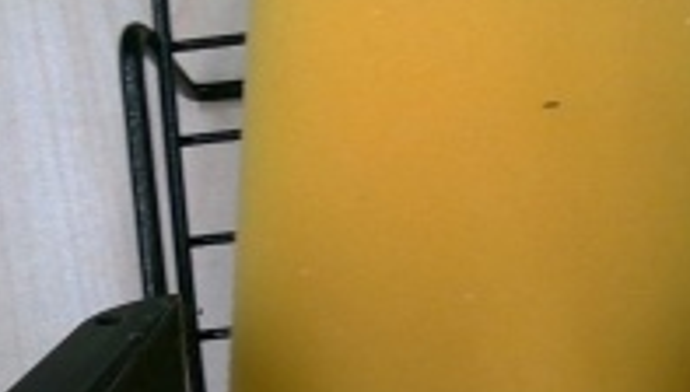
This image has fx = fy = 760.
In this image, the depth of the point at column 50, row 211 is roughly 7 inches.
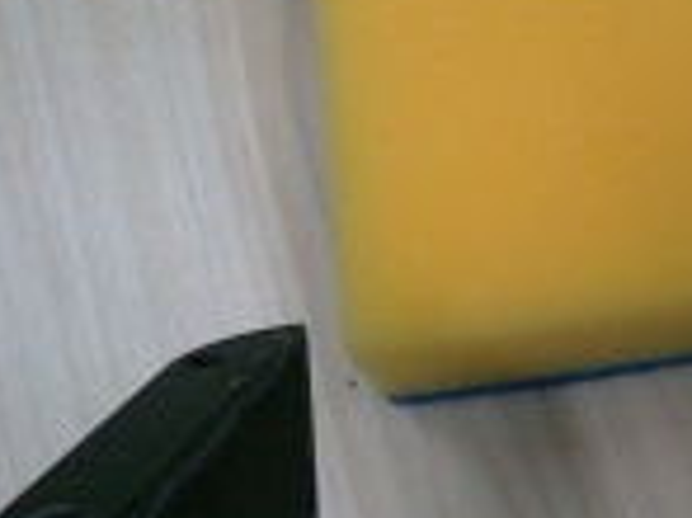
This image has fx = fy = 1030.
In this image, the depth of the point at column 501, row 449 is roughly 6 inches.
